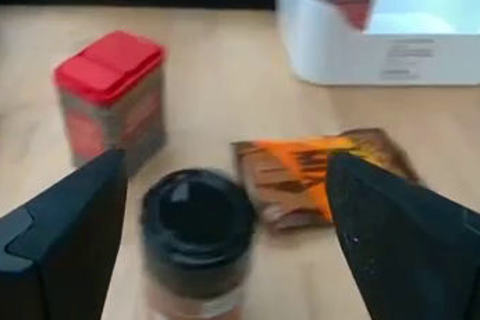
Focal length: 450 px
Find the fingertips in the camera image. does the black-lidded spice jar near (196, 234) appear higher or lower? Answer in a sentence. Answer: The black-lidded spice jar near (196, 234) is lower in the camera image.
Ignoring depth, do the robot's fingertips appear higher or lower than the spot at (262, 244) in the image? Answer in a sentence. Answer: The robot's fingertips are higher in the image.
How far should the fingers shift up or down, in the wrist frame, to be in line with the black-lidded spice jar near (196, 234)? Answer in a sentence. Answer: That's 4.2 centimetres down, gripper frame.
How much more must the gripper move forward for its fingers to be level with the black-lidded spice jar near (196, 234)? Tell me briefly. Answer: Close to 3.5 centimetres.
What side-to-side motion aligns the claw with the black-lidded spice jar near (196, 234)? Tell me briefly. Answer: Roughly 0.6 centimetres to the left.
